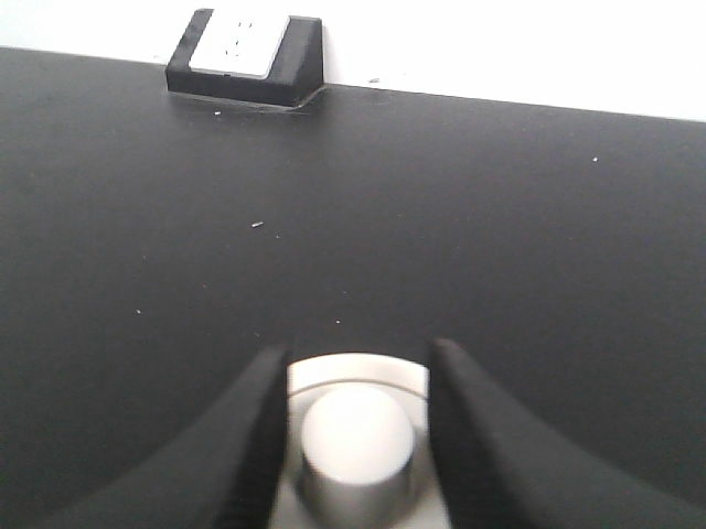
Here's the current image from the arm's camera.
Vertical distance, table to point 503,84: 0.017 meters.
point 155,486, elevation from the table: 0.129 meters.
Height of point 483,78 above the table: 0.021 meters.
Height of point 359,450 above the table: 0.105 meters.
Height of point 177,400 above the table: 0.000 meters.
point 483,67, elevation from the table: 0.032 meters.
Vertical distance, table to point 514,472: 0.130 meters.
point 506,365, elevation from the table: 0.000 meters.
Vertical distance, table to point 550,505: 0.134 meters.
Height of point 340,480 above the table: 0.104 meters.
